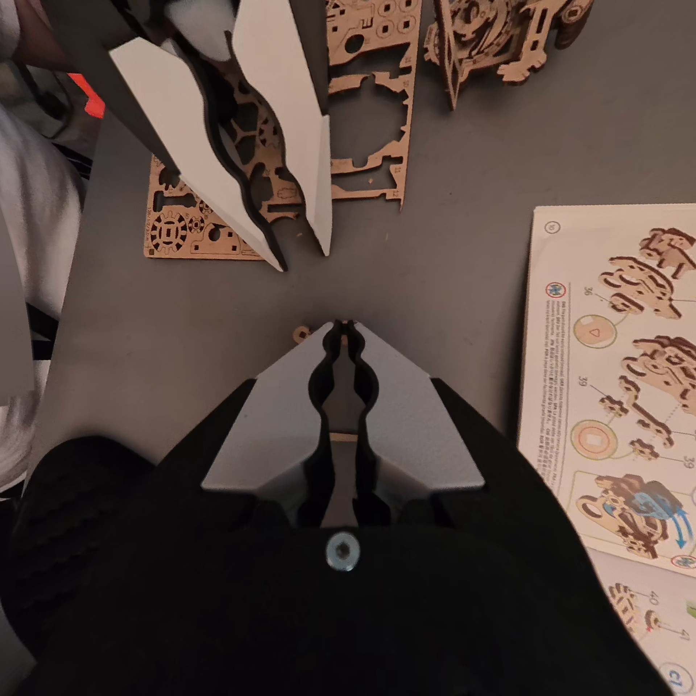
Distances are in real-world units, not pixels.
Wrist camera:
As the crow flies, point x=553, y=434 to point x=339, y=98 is 22.4 cm.
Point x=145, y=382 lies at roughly 20.4 cm from the camera.
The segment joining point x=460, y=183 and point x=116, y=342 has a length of 25.5 cm.
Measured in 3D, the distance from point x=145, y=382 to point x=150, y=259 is 9.1 cm.
